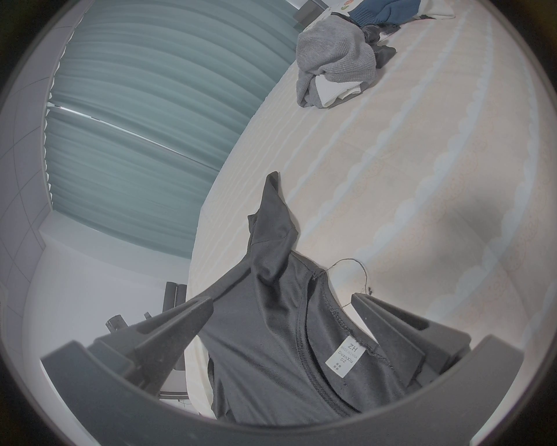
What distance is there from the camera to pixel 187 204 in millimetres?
1593

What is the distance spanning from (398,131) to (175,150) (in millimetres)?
1617

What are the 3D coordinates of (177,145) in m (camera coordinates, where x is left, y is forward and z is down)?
(0.936, 1.134, -0.717)

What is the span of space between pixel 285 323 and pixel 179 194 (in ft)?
5.84

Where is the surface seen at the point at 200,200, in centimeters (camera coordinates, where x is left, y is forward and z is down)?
(89.4, 160.5, -26.6)

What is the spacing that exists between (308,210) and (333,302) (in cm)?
12.1

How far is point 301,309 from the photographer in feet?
0.51

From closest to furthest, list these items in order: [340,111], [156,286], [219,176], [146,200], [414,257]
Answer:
1. [414,257]
2. [340,111]
3. [219,176]
4. [146,200]
5. [156,286]

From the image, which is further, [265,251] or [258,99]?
[258,99]

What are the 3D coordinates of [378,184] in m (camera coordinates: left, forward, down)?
(-0.103, 0.133, -0.039)

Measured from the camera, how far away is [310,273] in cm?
16.0

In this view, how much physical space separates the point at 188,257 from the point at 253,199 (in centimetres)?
245.3

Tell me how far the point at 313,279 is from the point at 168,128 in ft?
5.23

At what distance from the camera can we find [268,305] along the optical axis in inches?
7.24

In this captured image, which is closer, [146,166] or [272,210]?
[272,210]

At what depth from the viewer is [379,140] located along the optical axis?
0.14m

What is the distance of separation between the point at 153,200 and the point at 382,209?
6.660ft

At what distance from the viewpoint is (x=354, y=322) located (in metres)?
0.11

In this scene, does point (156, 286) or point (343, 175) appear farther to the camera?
point (156, 286)

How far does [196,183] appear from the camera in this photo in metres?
1.45

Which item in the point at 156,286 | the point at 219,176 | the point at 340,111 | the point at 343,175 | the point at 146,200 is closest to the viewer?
the point at 343,175

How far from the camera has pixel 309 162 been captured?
23.5 centimetres

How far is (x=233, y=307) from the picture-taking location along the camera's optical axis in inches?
10.56
